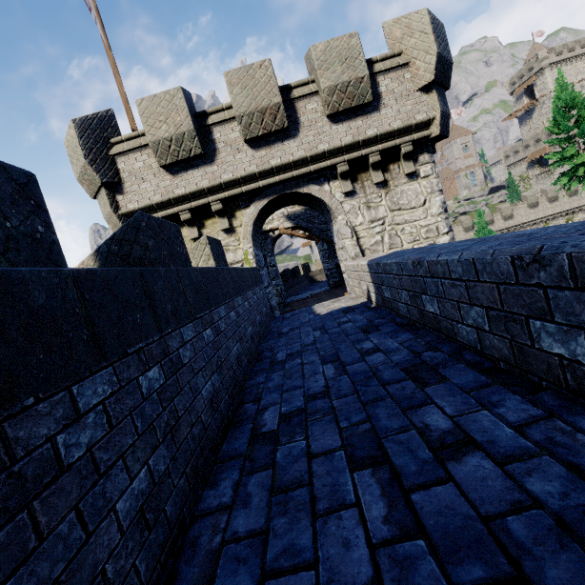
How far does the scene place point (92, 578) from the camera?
1.24m

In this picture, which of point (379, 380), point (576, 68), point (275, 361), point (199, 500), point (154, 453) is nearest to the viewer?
point (154, 453)

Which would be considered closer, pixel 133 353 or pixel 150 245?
pixel 133 353

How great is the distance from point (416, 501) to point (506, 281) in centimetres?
167

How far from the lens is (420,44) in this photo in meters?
8.42

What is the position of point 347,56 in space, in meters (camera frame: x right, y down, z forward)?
(1.50, -6.46, 8.30)

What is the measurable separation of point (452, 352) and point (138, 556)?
313 cm

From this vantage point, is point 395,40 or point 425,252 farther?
point 395,40

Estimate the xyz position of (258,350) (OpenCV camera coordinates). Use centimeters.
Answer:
(-65, 111, 588)

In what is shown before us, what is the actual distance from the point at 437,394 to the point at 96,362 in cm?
248

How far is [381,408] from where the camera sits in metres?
2.58

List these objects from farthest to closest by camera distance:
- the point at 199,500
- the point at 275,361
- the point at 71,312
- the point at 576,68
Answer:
the point at 576,68 > the point at 275,361 > the point at 199,500 > the point at 71,312

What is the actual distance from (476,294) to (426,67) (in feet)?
28.9

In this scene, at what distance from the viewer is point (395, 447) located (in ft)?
6.72

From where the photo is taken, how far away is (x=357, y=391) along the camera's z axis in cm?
306

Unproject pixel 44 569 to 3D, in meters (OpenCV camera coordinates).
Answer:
(-0.86, 0.96, 1.07)

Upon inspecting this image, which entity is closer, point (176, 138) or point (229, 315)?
point (229, 315)

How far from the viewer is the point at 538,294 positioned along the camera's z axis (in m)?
2.01

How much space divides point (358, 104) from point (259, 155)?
3.17 metres

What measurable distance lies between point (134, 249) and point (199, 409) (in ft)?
8.39

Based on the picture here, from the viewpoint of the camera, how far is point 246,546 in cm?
165

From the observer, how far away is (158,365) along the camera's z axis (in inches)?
86.1

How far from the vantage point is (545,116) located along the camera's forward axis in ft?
211
